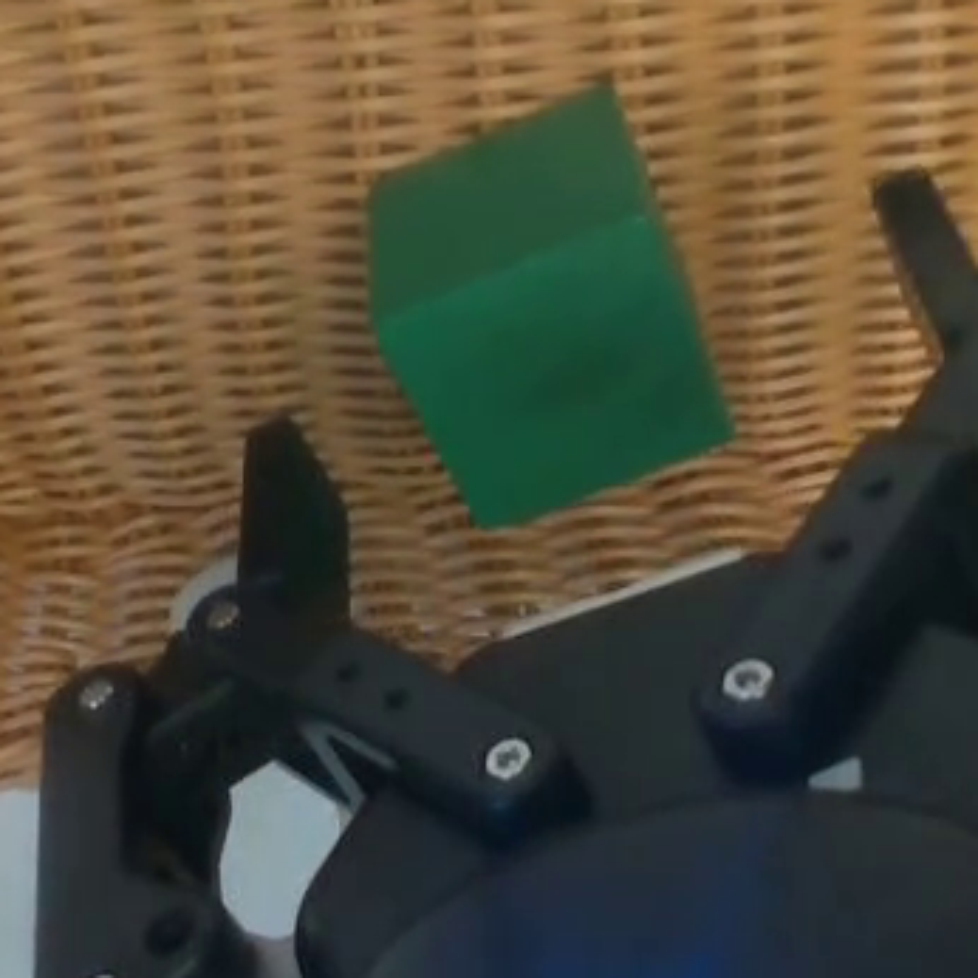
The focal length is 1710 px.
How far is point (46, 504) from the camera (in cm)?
37.4
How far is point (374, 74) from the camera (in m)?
0.315
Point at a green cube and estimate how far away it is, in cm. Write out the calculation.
Position in the image: (532, 303)
Opposite edges: (468, 144), (601, 490)
Span in pixels = sqrt((601 - 468)**2 + (490 - 144)**2) = 371 px
True span ~ 6.8 cm
Distance from the camera = focal length * true span / span in pixels = 1710 * 6.8 / 371 = 31.3 cm
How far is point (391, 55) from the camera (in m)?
0.314
